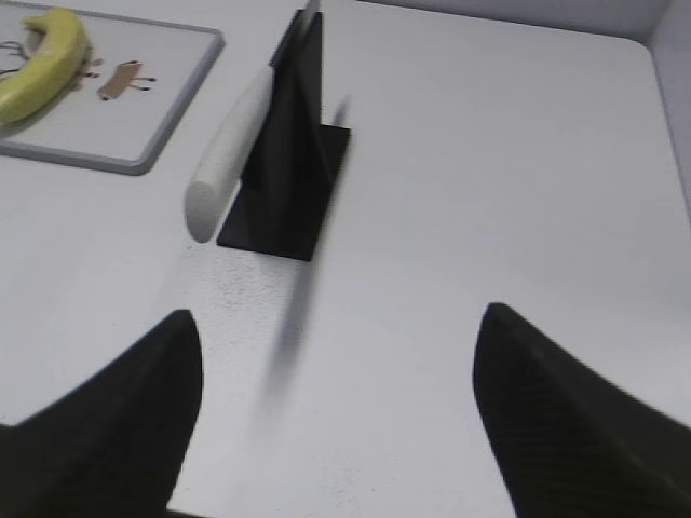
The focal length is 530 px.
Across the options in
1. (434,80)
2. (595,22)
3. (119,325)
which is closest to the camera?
(119,325)

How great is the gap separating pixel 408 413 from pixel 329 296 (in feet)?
0.333

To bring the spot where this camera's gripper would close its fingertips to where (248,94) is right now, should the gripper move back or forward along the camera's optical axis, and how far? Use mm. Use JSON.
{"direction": "forward", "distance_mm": 197}

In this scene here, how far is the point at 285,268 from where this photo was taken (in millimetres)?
408

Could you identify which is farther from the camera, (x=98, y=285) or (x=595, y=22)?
(x=595, y=22)

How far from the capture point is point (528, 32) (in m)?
0.620

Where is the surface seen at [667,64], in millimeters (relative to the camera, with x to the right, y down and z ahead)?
(338, -185, 563)

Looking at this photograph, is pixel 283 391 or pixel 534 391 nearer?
pixel 534 391

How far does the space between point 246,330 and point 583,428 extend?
1.051ft

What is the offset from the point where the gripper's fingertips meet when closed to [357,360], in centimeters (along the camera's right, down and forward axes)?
(0.8, 5.8, 24.3)

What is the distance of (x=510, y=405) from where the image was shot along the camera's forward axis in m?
0.102

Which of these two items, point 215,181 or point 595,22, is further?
point 595,22

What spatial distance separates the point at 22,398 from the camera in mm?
341

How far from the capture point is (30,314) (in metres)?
0.378

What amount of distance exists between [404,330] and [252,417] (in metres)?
0.119

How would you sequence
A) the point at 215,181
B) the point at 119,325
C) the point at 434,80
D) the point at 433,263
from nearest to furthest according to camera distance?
1. the point at 215,181
2. the point at 119,325
3. the point at 433,263
4. the point at 434,80

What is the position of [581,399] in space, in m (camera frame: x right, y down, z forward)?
(0.035, 0.024, 0.081)

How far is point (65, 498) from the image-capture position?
0.205 ft

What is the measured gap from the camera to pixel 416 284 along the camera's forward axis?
0.403 m

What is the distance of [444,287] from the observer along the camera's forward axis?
0.402 metres

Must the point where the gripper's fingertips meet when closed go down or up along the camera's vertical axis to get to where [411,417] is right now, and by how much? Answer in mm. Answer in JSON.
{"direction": "down", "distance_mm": 89}

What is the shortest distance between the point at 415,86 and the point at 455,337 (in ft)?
0.940

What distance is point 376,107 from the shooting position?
1.736 feet

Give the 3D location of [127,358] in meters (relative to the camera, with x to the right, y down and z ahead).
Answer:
(-0.039, 0.021, 0.093)

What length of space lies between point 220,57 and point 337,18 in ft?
0.491

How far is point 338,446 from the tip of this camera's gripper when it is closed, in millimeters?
233

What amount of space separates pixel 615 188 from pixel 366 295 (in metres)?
0.252
